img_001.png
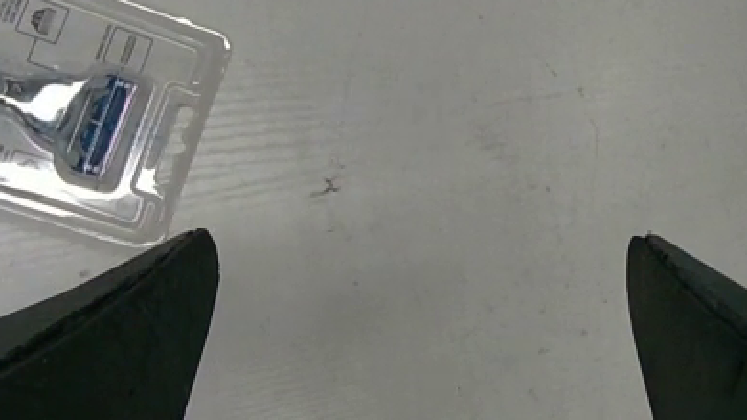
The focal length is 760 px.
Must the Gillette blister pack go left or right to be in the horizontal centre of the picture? right
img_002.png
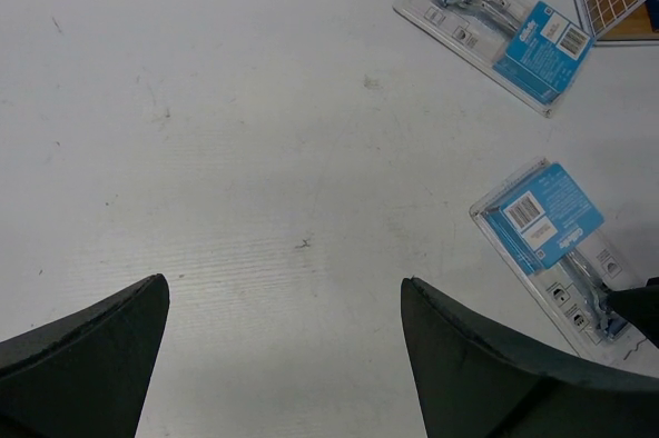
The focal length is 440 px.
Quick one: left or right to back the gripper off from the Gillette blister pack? left
